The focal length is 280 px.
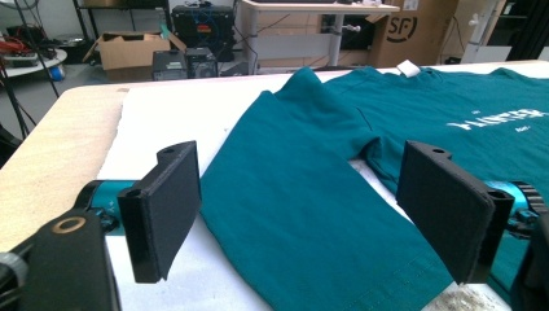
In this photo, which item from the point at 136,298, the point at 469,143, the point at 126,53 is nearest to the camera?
the point at 136,298

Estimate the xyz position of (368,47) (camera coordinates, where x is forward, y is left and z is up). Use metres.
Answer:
(2.523, -0.844, 0.975)

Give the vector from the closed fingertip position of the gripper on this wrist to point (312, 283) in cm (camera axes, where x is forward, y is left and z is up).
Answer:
(2.8, -1.0, -5.7)

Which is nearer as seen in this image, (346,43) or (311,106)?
(311,106)

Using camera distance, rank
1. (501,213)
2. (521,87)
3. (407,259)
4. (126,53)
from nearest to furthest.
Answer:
(501,213) → (407,259) → (521,87) → (126,53)

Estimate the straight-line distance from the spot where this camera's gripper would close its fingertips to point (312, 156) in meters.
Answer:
0.12

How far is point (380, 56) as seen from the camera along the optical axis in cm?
240.1

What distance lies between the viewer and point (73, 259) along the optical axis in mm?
52

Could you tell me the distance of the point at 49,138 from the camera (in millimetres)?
268

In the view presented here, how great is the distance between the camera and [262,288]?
13.8 cm

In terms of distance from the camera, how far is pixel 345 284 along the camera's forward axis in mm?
142

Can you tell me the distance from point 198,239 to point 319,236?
0.231 feet

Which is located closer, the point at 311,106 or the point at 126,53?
the point at 311,106

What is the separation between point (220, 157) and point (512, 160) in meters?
0.24

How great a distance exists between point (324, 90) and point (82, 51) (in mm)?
2625

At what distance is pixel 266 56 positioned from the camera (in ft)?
5.93

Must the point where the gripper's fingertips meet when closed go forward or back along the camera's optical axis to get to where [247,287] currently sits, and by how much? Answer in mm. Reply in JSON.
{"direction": "forward", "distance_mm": 27}

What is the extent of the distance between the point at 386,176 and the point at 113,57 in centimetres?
216.9

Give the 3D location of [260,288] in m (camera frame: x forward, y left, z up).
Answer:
(0.138, 0.007, -0.065)

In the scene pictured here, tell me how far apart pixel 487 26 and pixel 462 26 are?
36.0 cm

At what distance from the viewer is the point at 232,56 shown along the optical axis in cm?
235.8

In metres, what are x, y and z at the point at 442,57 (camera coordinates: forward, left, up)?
(2.382, -1.430, 0.836)

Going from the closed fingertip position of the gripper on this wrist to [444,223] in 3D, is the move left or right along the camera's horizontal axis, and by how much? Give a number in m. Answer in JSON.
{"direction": "right", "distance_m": 0.039}

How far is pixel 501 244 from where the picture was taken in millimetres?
165

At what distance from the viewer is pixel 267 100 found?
0.28m

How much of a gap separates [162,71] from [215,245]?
132.3cm

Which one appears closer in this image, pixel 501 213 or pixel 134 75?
pixel 501 213
